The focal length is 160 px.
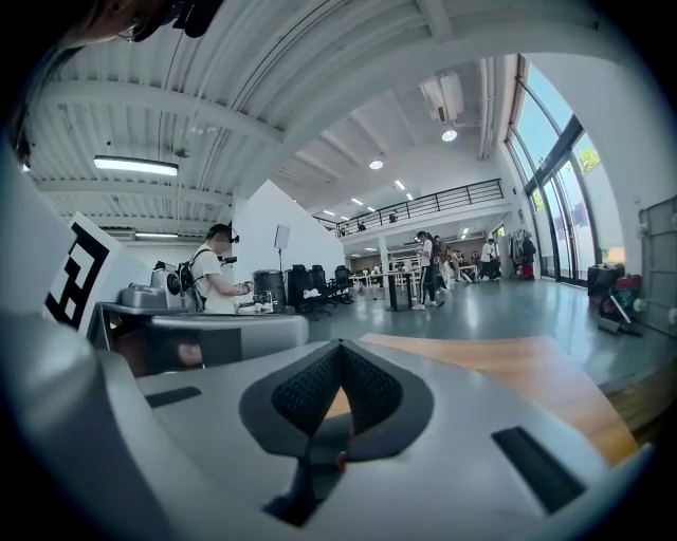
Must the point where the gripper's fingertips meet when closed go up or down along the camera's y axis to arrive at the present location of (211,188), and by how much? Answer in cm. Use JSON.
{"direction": "up", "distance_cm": 160.1}

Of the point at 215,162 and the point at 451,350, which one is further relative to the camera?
the point at 215,162

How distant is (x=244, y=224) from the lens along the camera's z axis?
2.911 metres

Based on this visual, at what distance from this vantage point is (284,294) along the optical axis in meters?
3.429

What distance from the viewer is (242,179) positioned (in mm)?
2434

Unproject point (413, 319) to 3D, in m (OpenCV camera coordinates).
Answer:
(1.258, 0.962, 2.574)

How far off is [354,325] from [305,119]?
2.972 m

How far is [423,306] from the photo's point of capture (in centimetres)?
295.3

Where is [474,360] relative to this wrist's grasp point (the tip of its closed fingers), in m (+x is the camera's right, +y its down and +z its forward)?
(0.556, 0.344, 0.378)

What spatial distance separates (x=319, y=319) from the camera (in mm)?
3141

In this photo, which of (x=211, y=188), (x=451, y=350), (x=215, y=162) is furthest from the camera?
(x=211, y=188)

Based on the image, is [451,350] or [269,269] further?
[269,269]

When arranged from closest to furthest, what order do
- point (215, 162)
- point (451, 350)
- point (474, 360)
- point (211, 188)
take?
point (474, 360) → point (451, 350) → point (215, 162) → point (211, 188)

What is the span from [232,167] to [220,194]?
1020 millimetres

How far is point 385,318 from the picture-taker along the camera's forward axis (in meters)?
2.825

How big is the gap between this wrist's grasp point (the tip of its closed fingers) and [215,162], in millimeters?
3141

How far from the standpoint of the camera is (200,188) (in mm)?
2414

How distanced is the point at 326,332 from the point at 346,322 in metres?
0.527

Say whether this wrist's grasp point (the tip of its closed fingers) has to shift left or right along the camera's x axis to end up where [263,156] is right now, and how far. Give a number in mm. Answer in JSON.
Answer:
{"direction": "left", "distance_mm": 1095}

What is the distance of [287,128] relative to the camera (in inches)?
61.02

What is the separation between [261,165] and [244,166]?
475mm

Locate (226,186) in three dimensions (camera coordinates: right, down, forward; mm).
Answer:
(-2279, -1566, 2604)

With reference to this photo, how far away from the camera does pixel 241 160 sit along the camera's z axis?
2003 millimetres

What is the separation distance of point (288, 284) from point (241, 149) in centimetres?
287.8

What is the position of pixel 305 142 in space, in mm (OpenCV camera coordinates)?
(-433, -1482, 1626)

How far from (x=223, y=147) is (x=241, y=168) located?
56.8 centimetres
